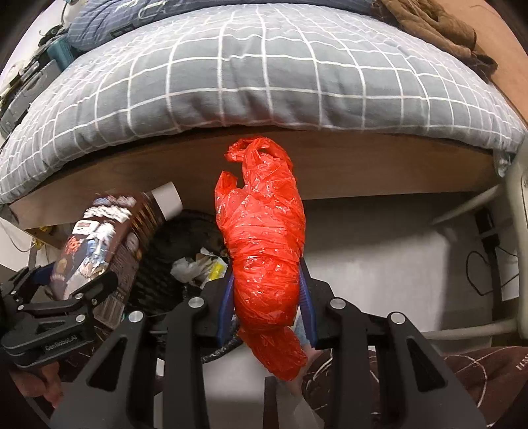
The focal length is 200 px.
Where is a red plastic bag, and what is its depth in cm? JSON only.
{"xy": [261, 221], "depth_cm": 11.5}
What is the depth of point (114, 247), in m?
0.140
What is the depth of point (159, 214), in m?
0.206
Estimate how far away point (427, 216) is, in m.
0.623
